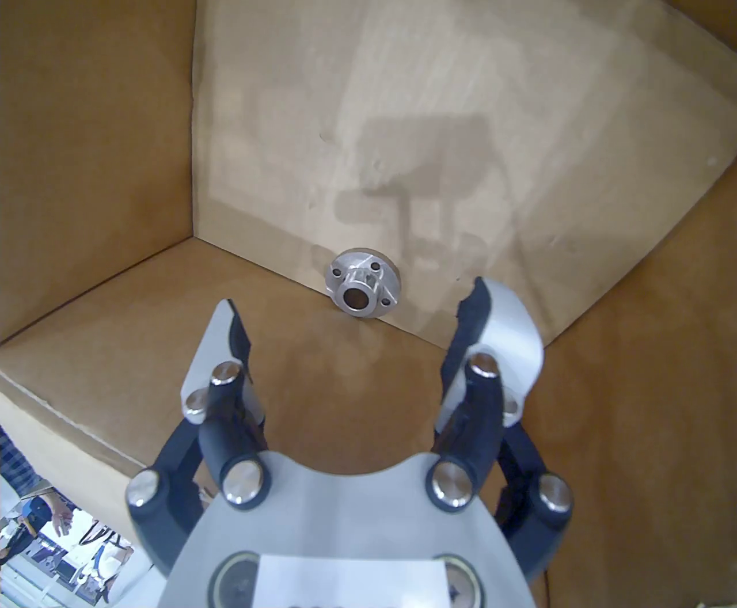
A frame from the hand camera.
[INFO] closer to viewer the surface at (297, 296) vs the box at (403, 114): box at (403, 114)
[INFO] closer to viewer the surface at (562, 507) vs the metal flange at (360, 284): surface at (562, 507)
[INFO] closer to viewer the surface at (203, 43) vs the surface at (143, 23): surface at (143, 23)
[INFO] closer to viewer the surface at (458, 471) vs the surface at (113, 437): surface at (458, 471)
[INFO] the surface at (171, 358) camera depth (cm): 15.7
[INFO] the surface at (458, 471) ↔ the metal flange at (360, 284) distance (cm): 14.3
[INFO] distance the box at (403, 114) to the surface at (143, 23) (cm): 13.4
